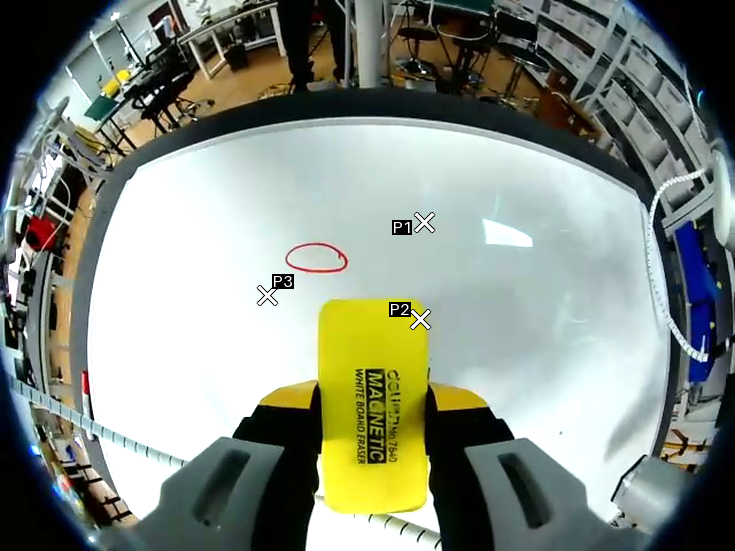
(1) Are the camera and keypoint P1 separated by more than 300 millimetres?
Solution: no
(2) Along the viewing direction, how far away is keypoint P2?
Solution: 101 millimetres
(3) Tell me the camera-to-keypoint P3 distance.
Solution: 165 millimetres
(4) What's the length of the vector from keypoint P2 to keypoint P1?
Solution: 101 millimetres
